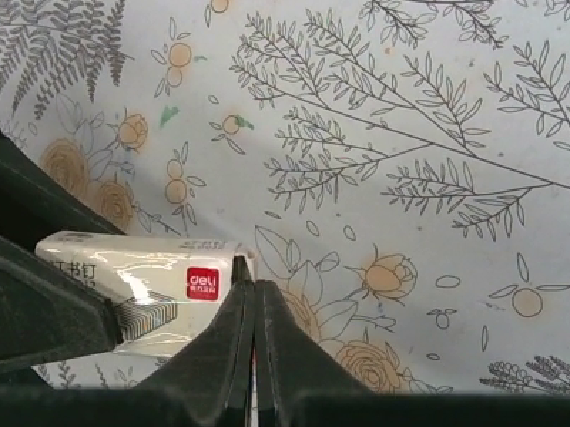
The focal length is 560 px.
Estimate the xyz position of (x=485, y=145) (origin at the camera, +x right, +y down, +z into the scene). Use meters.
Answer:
(0.065, -0.022, 0.185)

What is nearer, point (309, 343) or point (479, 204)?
point (309, 343)

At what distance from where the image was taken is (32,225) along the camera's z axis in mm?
168

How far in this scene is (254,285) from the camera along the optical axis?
0.453 feet

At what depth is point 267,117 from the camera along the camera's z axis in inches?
8.93

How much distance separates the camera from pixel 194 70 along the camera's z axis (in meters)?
0.244

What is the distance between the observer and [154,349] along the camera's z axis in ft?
0.498

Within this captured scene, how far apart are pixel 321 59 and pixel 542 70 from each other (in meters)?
0.077

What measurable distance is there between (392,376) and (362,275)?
0.038m

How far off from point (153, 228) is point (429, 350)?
136 millimetres

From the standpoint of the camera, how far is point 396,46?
7.82 inches

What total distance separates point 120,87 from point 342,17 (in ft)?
0.385

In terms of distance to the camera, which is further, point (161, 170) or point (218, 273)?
point (161, 170)

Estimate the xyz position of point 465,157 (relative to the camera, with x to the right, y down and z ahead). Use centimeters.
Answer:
(6.0, -1.9, 18.9)

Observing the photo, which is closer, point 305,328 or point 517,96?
point 517,96

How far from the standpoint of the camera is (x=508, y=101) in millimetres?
181

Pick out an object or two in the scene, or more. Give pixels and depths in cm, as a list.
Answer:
- red label (203, 283): 14.6 cm

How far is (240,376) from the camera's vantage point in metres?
0.084
